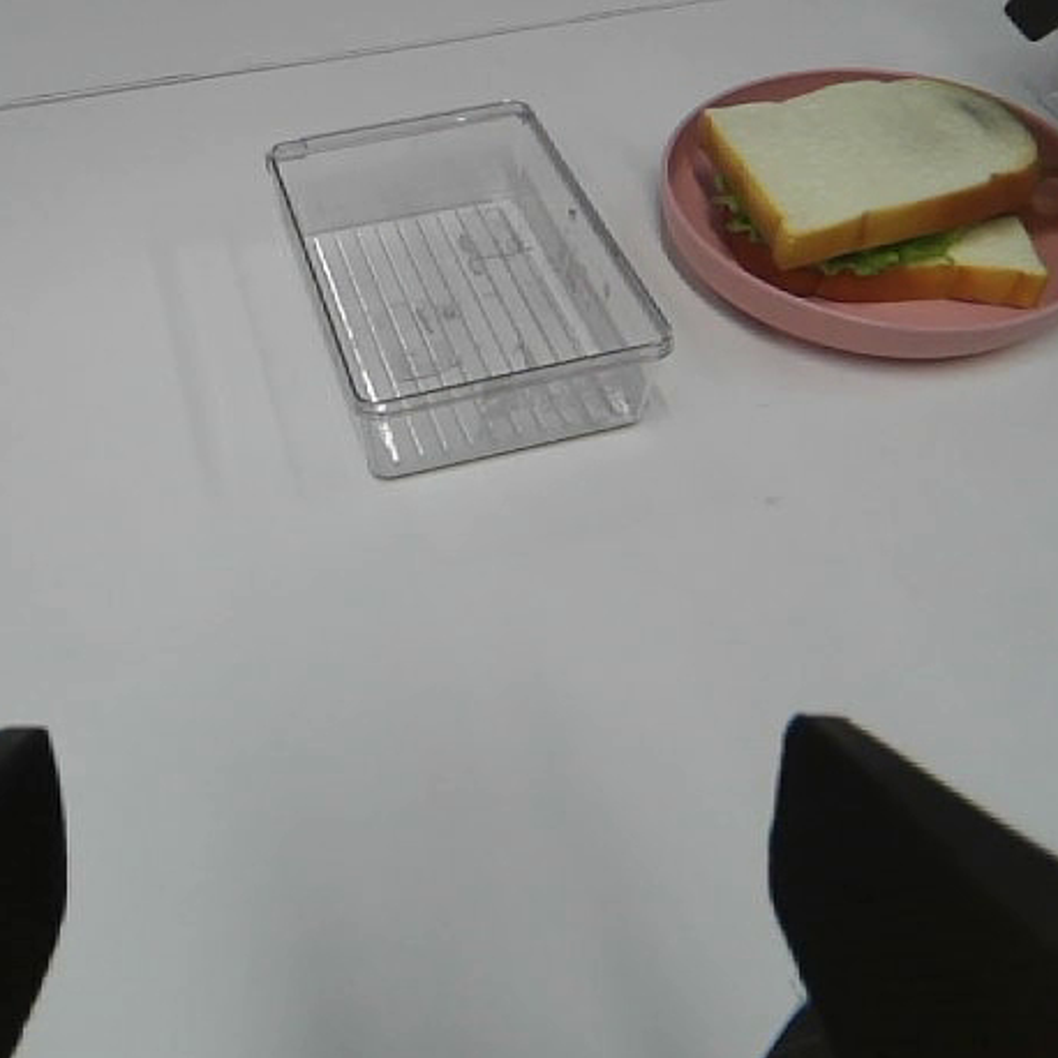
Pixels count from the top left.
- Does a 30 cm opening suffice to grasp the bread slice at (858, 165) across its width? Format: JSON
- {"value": true}
